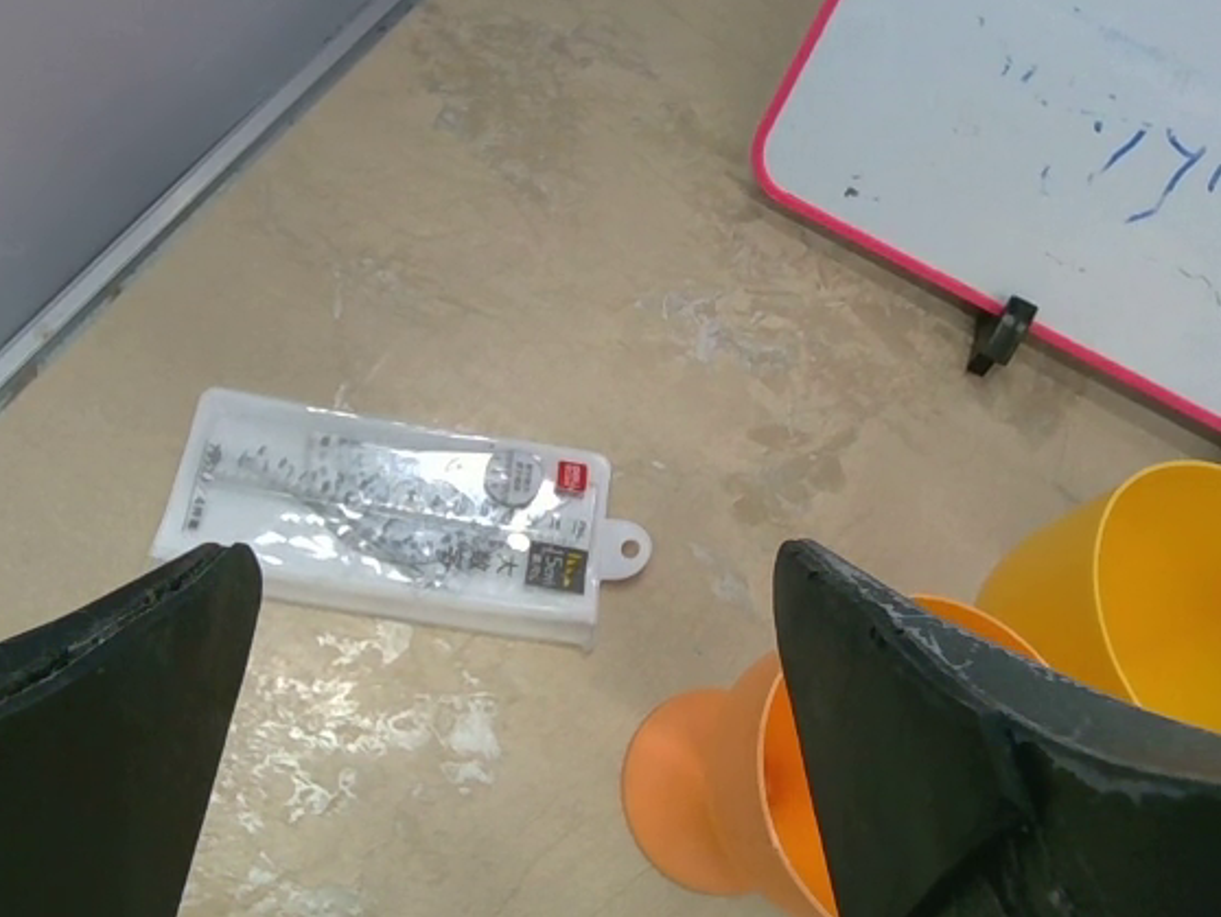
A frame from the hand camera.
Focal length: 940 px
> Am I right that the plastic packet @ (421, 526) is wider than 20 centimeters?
Nope.
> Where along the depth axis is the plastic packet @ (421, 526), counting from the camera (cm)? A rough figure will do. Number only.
38
